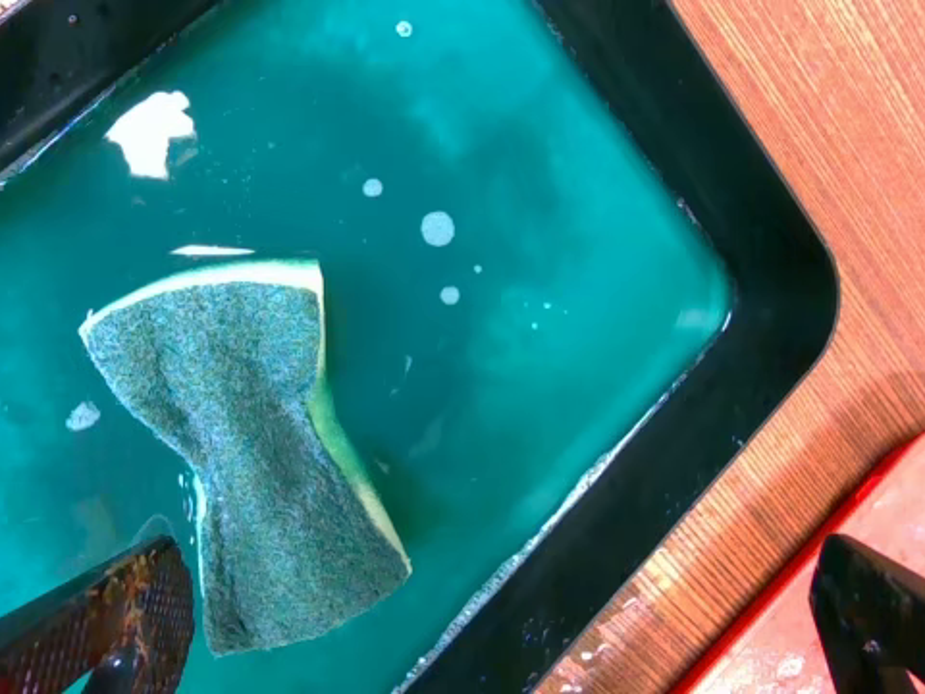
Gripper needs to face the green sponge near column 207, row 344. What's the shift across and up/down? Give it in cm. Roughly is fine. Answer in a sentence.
Shift 7 cm to the left and 1 cm up.
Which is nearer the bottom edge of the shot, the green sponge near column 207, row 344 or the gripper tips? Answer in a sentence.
The gripper tips are closer to the bottom edge than the green sponge near column 207, row 344.
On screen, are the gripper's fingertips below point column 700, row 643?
No.
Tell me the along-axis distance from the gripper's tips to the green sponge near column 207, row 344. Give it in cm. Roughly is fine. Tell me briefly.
Roughly 6 cm ahead of the tips.
